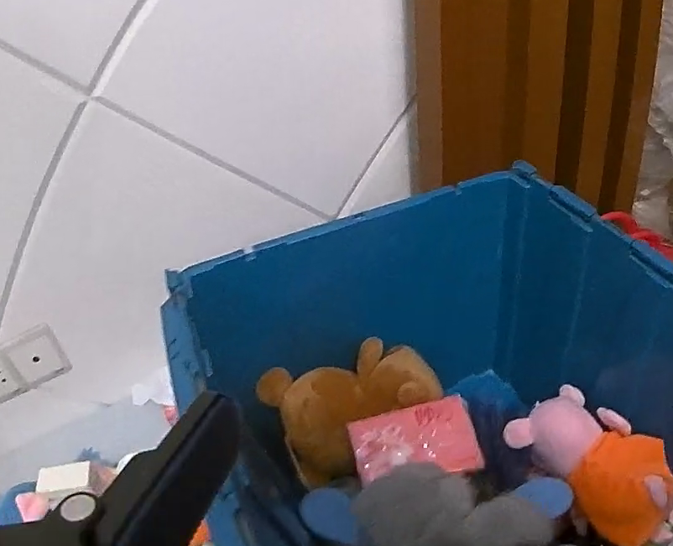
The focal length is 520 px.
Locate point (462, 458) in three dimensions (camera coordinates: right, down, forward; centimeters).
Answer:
(11.0, 17.1, 44.3)

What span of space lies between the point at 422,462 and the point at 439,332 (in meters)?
0.253

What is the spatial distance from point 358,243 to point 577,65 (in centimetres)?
47.7

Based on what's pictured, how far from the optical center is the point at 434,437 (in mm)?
460

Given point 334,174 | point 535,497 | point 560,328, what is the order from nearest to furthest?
point 535,497
point 560,328
point 334,174

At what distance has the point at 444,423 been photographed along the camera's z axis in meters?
0.468

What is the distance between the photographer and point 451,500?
1.192 feet

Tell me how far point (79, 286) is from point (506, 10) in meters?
0.695

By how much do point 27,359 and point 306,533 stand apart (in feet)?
1.581

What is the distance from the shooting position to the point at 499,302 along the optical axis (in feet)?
2.114

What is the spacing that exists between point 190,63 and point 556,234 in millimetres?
477

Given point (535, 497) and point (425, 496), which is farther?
point (535, 497)

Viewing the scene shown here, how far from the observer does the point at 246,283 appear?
0.509 meters

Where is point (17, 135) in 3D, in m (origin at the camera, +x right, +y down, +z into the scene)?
(-0.395, -0.154, 0.522)

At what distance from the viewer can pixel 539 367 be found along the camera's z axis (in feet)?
1.950

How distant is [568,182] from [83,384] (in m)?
0.866

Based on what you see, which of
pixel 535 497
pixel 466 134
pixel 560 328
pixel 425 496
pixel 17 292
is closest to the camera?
pixel 425 496

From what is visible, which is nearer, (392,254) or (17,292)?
(392,254)

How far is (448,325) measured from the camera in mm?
632

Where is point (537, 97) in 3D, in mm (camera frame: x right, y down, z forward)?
(283, -255, 674)

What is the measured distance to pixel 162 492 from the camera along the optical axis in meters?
0.084

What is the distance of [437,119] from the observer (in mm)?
677

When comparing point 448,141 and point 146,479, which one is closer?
point 146,479
